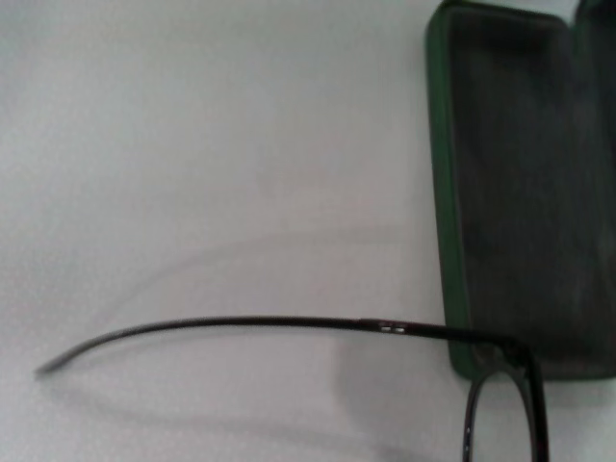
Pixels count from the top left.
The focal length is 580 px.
case visible? (Y/N)
Y
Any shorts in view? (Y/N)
N
